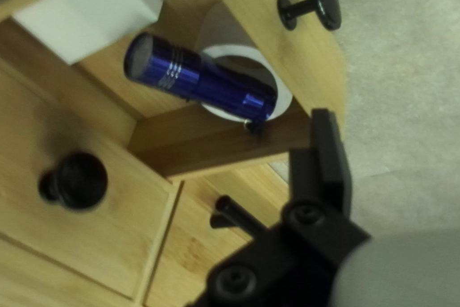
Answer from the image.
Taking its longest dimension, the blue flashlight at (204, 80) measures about 0.09 meters.
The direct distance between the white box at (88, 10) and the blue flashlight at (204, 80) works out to 0.07 meters.
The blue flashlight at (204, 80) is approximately 0.02 meters in width.
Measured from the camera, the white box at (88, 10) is 0.23 meters away.
